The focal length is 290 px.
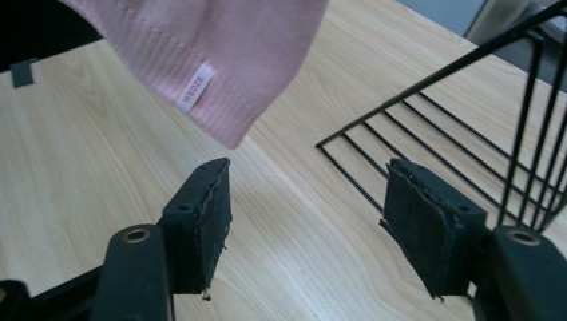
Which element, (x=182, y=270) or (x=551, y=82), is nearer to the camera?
(x=182, y=270)

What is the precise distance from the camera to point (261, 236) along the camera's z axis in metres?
0.249

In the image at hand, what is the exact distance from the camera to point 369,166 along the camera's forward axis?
29.3cm

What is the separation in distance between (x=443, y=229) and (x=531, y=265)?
1.6cm

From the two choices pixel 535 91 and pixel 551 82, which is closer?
pixel 535 91

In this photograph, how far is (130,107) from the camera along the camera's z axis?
12.94 inches

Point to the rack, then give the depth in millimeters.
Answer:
(428, 126), 330 millimeters

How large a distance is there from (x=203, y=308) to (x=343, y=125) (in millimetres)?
223

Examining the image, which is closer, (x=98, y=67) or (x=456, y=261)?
(x=456, y=261)

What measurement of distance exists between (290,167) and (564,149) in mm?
304

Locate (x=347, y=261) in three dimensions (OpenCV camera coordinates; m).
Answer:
(0.053, 0.084, 0.240)

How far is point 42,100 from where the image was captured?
329mm

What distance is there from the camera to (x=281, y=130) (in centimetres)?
31.6

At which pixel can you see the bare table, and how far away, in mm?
(300,254), 242 mm

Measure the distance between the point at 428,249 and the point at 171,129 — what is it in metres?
0.292

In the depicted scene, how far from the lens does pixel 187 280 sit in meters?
0.072

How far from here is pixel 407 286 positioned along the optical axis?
0.230 metres

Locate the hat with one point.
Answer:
[219,66]

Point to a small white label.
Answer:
(195, 86)

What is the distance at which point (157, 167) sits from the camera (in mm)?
285

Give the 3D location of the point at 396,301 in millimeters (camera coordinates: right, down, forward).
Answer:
(88, 110, 224)
